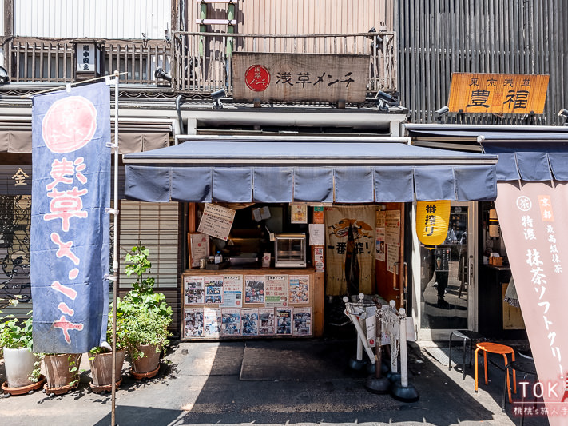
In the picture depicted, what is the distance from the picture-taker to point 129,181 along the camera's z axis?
4.16m

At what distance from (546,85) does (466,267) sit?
4.06 m

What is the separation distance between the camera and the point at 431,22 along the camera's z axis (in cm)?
776

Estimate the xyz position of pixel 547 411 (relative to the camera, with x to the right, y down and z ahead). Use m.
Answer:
(2.79, 2.10, 3.68)

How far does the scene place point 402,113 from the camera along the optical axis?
21.6 ft

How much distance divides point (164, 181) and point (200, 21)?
15.3 feet

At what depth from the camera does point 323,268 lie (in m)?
7.06

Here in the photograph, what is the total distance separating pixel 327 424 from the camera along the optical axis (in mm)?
4240

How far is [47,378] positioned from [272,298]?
3708 millimetres

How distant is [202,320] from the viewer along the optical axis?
6.85m

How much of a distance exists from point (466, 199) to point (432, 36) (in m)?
5.17

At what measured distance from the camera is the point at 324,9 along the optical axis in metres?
7.61

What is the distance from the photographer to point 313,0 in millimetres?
7612

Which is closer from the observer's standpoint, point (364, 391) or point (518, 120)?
point (364, 391)

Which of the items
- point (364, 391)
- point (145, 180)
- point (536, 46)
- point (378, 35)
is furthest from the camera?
point (536, 46)

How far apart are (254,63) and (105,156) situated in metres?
3.44

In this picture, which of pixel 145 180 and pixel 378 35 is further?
pixel 378 35

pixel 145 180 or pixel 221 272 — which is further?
pixel 221 272

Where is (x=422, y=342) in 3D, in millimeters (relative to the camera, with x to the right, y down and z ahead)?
(2768, 2590, 6989)

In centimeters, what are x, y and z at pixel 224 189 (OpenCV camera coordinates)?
(-71, -28, 427)

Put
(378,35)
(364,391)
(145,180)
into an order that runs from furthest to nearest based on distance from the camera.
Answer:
(378,35)
(364,391)
(145,180)

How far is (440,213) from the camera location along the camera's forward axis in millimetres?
4856

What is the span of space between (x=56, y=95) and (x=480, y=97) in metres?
7.56
